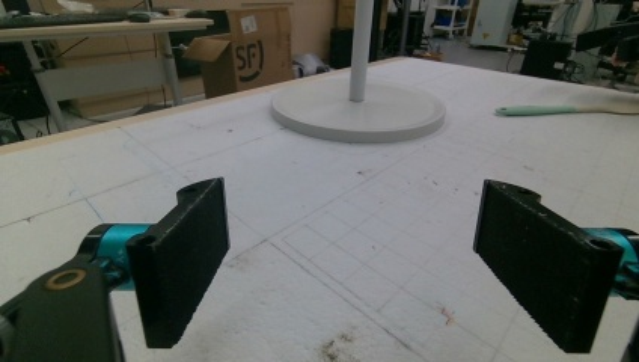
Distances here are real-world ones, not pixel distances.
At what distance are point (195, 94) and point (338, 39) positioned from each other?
1281 mm

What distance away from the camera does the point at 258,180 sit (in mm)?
259

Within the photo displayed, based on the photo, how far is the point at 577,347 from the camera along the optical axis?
0.067 metres

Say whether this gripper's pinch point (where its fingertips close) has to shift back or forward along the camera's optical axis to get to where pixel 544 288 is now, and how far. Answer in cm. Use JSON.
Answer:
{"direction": "back", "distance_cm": 3.9}

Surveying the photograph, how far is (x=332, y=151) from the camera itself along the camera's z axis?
0.308 m

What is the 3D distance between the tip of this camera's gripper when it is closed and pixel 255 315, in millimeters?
78

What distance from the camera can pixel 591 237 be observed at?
6.6cm

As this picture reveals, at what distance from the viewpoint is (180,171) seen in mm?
270

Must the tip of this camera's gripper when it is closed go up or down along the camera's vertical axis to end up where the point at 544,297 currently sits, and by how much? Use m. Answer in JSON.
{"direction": "down", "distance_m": 0.019}

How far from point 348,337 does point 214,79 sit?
5.270 feet

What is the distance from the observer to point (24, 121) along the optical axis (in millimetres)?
1979

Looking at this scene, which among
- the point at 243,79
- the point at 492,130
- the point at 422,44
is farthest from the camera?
the point at 422,44

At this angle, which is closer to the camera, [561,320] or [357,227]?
[561,320]

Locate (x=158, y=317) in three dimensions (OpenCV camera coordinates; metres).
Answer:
(-0.032, 0.027, 0.065)

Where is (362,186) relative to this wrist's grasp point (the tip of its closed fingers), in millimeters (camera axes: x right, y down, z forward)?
(24, -4, 141)

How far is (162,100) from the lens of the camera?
2227mm

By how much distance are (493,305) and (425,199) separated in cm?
9.4

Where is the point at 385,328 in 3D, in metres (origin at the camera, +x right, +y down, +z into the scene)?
(0.029, 0.066, 0.147)

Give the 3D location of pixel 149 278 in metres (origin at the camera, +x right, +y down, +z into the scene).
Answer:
(-0.033, 0.019, 0.063)

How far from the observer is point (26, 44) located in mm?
1336

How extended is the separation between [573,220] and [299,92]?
32.7 cm

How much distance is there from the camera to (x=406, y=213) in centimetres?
22.4

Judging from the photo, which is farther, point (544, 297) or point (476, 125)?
point (476, 125)

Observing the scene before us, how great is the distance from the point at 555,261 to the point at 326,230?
5.70 inches

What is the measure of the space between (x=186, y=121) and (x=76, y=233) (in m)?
0.199

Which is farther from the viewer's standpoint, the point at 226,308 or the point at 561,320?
the point at 226,308

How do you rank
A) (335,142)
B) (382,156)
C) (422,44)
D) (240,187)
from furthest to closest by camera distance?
(422,44) → (335,142) → (382,156) → (240,187)
